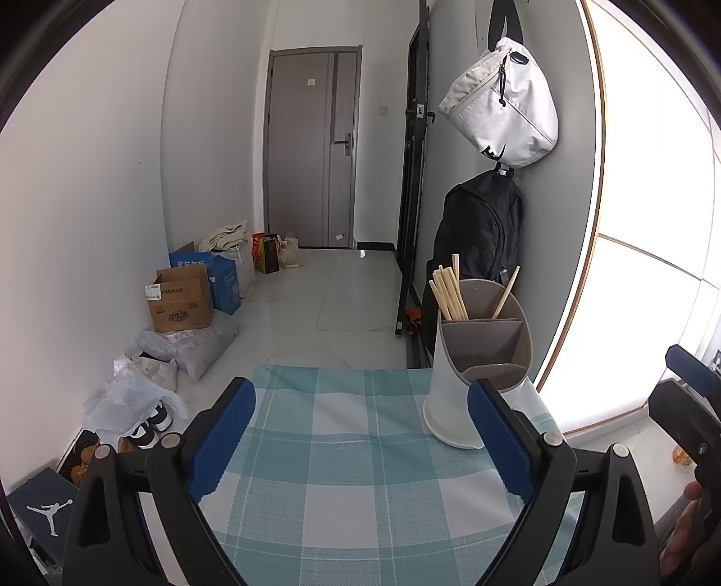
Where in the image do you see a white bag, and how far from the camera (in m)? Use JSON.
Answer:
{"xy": [500, 108], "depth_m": 0.351}

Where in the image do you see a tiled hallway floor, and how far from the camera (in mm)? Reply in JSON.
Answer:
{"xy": [334, 307], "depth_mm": 1541}

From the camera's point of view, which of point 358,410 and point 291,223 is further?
point 291,223

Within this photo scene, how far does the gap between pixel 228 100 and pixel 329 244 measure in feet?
5.372

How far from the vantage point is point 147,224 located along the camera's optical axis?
0.906m

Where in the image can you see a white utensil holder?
[478,361]

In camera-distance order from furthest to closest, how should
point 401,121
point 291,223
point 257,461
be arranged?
1. point 291,223
2. point 401,121
3. point 257,461

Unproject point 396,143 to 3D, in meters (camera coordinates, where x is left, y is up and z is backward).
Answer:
(-0.324, 1.460, -2.148)

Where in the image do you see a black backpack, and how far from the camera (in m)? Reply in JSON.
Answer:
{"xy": [482, 230], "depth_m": 0.487}

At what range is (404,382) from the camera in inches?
16.16

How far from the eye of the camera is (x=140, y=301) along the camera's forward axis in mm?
907

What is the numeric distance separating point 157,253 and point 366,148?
1934 mm

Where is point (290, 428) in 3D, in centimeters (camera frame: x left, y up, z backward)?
(8.7, -15.1, -31.8)

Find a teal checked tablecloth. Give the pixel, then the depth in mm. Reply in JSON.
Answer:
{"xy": [361, 451], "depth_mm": 295}

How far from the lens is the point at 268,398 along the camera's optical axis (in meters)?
0.360

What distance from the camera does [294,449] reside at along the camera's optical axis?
0.950 ft

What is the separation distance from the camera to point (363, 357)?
115.0 cm

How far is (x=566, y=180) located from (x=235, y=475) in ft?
2.181

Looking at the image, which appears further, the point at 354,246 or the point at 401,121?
the point at 354,246

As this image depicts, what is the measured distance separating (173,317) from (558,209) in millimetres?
1290

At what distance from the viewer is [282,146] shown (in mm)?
2173

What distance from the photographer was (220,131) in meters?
1.430
